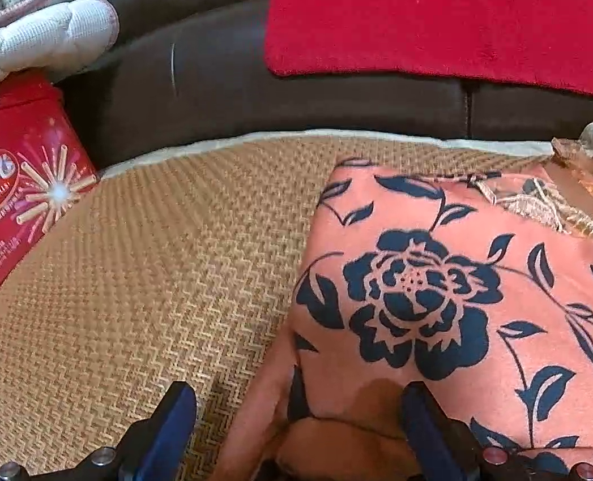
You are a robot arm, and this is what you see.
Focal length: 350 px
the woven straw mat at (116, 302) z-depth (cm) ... 20.1
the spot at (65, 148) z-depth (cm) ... 35.3
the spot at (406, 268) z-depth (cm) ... 14.2
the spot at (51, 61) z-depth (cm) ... 29.0
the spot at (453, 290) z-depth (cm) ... 13.0
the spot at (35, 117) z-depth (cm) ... 30.8
